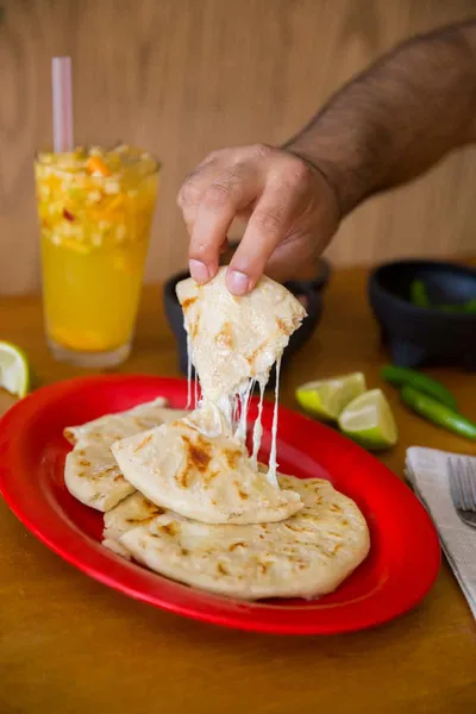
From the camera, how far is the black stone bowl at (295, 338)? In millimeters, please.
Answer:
About 889 millimeters.
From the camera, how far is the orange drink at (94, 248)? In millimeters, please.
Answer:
About 861 millimeters.
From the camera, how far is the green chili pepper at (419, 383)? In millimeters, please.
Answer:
About 907 millimeters.
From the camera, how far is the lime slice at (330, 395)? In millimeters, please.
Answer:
About 854 millimeters.
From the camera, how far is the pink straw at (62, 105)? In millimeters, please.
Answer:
About 857 millimeters.
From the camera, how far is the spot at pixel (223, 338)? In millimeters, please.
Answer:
About 728 millimeters.
